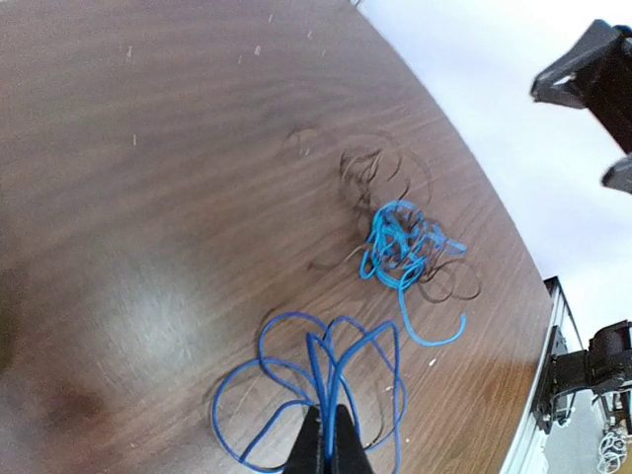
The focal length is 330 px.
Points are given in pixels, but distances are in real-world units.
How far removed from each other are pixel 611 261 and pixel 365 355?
566 millimetres

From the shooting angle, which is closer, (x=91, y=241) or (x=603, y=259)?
(x=91, y=241)

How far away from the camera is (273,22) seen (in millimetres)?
346

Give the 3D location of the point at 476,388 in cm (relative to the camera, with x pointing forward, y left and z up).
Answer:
(30.5, -16.1, -15.0)

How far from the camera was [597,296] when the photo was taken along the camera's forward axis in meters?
0.512

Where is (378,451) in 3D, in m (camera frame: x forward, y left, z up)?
(0.217, -0.041, -0.155)

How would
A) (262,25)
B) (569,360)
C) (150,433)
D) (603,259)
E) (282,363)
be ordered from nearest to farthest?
(150,433), (282,363), (262,25), (569,360), (603,259)

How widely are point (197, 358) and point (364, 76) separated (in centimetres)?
39.8

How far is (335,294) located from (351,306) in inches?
0.65

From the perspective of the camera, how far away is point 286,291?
0.748 ft

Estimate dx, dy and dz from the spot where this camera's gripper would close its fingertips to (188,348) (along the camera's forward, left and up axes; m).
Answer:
(0.083, 0.080, -0.006)

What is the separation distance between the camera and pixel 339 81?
1.207ft

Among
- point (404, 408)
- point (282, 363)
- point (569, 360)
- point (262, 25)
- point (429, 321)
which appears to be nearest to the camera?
point (282, 363)

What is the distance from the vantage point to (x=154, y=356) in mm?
163

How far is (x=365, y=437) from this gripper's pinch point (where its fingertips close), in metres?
0.155

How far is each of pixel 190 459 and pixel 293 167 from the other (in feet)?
0.752

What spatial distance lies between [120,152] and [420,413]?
0.309m

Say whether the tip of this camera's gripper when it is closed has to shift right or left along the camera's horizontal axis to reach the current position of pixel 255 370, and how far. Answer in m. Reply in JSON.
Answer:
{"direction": "left", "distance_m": 0.044}

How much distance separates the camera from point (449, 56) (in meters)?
0.511

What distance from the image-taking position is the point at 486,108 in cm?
51.4

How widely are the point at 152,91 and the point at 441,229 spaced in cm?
32.6

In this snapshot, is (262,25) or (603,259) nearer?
(262,25)

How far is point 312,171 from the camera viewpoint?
285mm

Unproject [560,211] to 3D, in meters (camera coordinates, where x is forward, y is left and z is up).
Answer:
(0.506, -0.436, 0.065)

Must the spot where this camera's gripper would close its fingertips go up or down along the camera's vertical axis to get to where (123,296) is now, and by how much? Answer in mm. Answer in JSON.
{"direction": "up", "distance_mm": 25}

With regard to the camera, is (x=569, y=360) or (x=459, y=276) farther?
(x=569, y=360)

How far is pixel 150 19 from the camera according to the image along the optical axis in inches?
9.60
